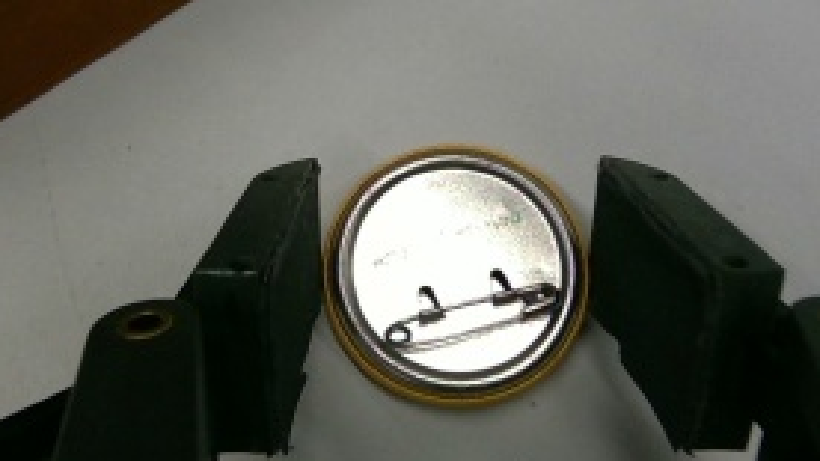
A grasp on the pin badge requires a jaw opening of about 3.6 cm.
